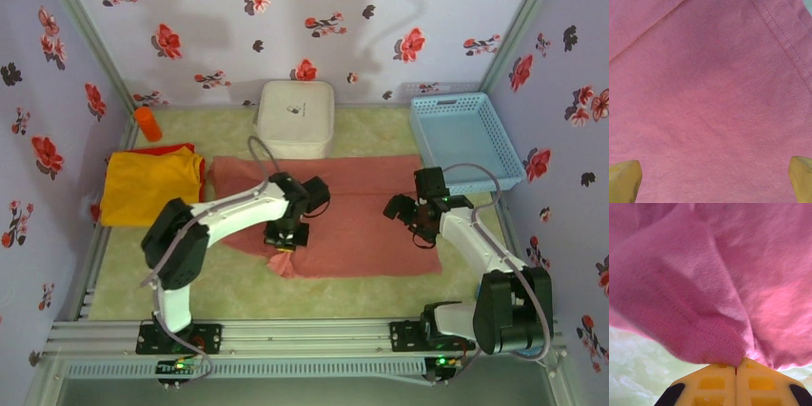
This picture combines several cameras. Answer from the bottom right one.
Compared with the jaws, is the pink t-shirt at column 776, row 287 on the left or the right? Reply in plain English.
For alignment with the pink t-shirt at column 776, row 287, the direction of travel is right.
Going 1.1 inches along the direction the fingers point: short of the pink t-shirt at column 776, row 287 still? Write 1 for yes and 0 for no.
1
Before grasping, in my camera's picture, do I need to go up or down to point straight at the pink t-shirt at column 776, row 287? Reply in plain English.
To point right at the pink t-shirt at column 776, row 287, the image-frame shift for the gripper is up.
